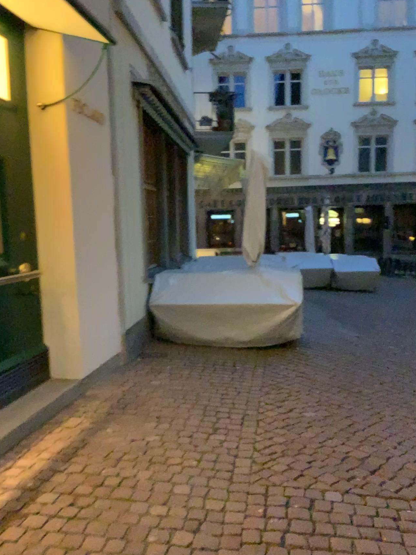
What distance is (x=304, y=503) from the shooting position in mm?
2646

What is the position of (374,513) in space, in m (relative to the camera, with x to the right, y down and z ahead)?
(0.83, 1.17, 2.56)

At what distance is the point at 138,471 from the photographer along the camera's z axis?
2.95m

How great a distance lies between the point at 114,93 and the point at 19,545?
3.90m

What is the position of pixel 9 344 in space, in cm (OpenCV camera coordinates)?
(-143, 48, 374)

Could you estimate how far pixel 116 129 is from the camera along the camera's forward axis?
16.2ft

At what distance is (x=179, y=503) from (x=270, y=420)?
4.46ft

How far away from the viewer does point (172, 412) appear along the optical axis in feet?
12.9

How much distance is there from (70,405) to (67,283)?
1.00 m

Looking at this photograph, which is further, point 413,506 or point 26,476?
point 26,476

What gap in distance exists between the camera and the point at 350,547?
7.47 feet

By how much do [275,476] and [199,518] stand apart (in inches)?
24.2

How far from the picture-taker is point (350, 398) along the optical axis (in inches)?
173

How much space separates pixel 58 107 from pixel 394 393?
12.1 feet

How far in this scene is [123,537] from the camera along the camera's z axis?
2316mm

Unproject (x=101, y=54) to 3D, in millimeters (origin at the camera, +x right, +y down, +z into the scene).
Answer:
(-942, -1978, 4630)

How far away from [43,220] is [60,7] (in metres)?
1.58

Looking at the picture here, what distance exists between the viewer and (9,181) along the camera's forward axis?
3.78 meters

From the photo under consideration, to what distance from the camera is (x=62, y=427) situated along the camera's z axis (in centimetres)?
356
